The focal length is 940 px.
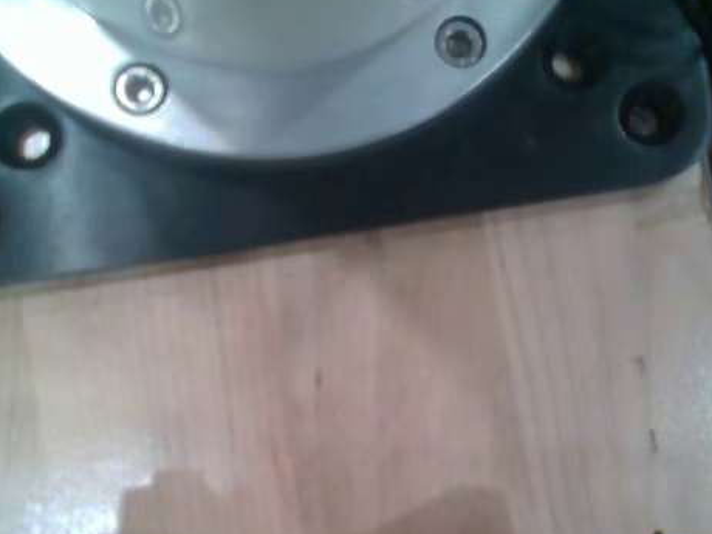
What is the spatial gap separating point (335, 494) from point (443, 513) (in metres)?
0.020

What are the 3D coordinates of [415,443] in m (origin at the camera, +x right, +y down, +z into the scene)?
(0.011, 0.032, 0.171)

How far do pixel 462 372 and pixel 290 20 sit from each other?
0.080 meters

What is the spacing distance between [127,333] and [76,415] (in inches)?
0.67

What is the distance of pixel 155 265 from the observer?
17.3 centimetres

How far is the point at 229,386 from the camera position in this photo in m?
0.171

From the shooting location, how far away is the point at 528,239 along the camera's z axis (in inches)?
6.85

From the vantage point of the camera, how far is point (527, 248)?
6.85 inches

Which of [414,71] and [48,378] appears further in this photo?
[48,378]

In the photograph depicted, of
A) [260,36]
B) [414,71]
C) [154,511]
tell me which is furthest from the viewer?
[154,511]

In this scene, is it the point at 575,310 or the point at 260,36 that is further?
the point at 575,310

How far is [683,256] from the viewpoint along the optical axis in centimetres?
17.3

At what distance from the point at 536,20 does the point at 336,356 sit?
6.8 cm

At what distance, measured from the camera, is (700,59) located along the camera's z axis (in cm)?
17.1

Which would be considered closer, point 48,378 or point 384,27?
point 384,27

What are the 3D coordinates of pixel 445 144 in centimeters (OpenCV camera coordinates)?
(1.5, -2.0, 15.7)

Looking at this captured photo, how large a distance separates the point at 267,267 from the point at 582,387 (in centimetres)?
6.2

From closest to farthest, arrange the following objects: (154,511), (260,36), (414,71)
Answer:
(260,36) < (414,71) < (154,511)

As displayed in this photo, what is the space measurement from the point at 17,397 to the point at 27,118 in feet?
0.161

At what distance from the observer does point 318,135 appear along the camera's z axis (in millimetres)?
155

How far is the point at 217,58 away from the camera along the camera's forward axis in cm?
12.5

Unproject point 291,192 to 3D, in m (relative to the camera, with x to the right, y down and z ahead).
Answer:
(-0.010, -0.012, 0.155)

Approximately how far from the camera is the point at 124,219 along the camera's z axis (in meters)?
0.170
